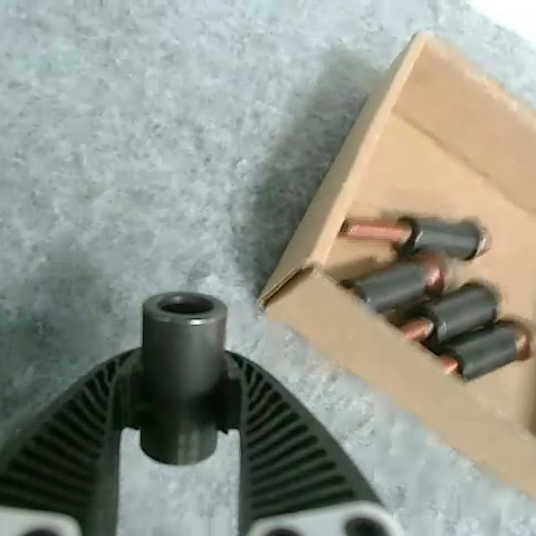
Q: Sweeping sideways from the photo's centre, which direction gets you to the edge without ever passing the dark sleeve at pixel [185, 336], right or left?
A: right
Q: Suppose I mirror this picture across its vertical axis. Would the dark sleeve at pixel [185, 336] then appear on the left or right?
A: right
